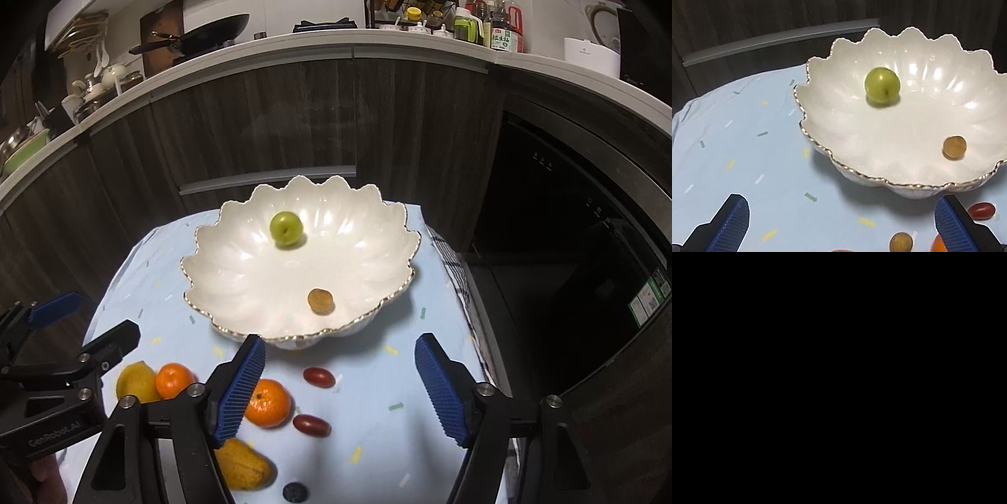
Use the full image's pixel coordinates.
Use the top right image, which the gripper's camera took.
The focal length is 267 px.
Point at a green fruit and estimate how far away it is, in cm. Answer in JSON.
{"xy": [882, 85], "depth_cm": 34.4}
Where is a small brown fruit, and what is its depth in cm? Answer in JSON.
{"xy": [955, 146], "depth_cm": 28.5}
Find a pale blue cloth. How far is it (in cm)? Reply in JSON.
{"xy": [723, 143], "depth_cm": 33.7}
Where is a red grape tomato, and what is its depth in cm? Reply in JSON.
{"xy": [982, 211], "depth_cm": 23.8}
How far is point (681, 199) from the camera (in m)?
0.28
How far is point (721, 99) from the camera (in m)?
0.40
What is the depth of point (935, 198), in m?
0.27
